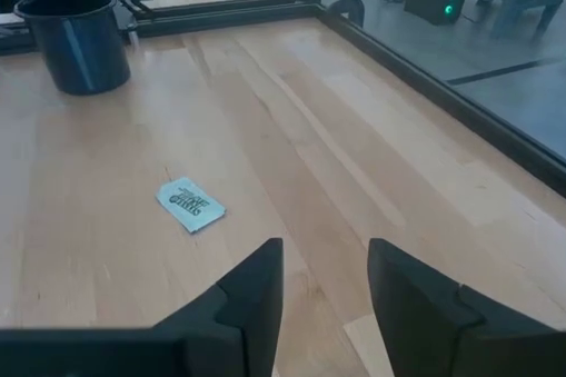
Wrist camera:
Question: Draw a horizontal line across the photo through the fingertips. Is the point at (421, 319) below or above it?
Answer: below

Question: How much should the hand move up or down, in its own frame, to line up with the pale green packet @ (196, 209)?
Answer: down 56 millimetres

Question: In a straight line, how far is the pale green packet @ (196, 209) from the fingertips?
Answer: 213 millimetres

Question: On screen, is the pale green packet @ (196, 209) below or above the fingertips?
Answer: above

